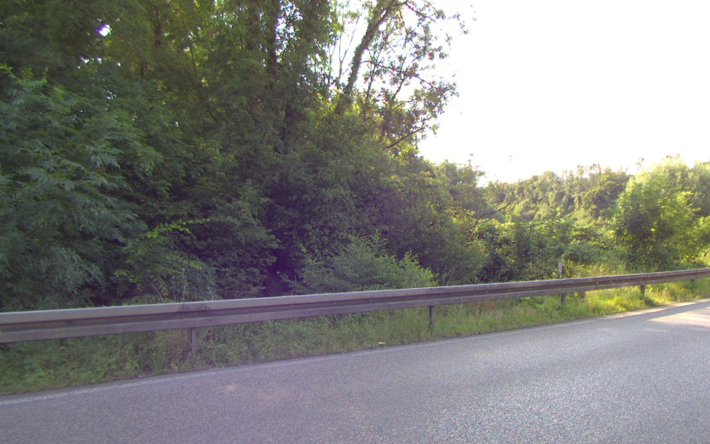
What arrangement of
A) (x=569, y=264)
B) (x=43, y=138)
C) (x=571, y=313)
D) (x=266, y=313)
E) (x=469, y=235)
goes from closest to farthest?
(x=266, y=313) < (x=43, y=138) < (x=571, y=313) < (x=569, y=264) < (x=469, y=235)

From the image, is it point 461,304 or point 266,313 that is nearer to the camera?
point 266,313

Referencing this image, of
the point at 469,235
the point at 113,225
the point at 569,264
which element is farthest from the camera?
the point at 469,235

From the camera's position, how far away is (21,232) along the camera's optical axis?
641cm

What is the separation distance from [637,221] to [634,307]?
9172 millimetres

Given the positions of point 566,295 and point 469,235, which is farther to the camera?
point 469,235

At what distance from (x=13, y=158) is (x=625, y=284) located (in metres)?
14.0

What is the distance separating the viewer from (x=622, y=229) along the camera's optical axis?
64.5 feet

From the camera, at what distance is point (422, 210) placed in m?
20.0

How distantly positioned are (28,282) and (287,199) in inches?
445

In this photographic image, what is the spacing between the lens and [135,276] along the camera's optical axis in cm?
824

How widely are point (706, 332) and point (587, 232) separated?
2125 centimetres

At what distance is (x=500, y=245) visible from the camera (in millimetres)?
22334

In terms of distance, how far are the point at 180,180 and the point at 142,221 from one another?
172 inches

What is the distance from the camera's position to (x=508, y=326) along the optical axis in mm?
8250

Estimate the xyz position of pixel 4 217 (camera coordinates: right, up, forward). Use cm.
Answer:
(-430, 6, 577)

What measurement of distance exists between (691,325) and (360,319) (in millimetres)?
6248

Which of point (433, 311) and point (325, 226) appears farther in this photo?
point (325, 226)

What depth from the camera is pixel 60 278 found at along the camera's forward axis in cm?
616

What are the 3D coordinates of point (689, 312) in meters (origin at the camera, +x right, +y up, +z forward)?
(7.54, -1.95, 10.24)

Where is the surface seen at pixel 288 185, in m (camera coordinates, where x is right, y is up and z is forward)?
(-2.24, 1.19, 15.75)

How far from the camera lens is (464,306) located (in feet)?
30.4

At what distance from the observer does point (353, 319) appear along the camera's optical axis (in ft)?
25.9
